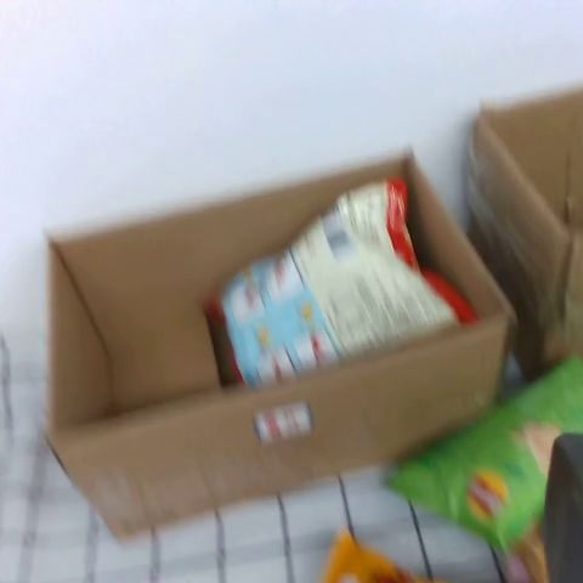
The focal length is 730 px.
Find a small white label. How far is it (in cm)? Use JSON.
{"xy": [287, 422], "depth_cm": 49.9}
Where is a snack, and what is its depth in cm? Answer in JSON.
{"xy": [349, 292], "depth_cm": 57.6}
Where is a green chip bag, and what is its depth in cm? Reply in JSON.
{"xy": [481, 479], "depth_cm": 49.1}
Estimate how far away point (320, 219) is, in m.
0.647
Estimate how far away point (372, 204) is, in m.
0.619
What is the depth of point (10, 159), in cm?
56.8
